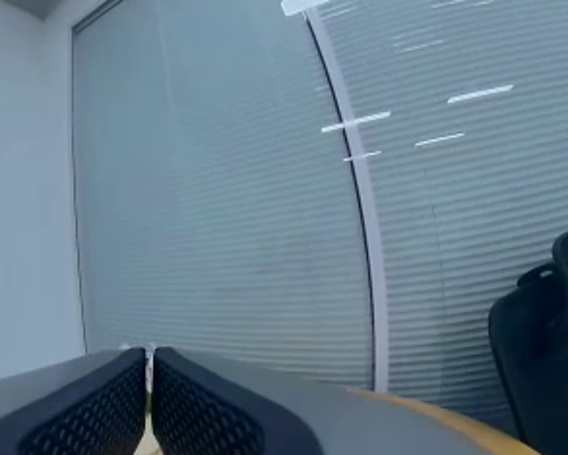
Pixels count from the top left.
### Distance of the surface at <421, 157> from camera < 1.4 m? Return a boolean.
true

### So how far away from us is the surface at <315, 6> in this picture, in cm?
80.9

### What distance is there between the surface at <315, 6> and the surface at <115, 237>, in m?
1.032

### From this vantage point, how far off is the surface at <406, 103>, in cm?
78.1

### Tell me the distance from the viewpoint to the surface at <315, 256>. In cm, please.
82.8

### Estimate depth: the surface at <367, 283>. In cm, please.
80.8

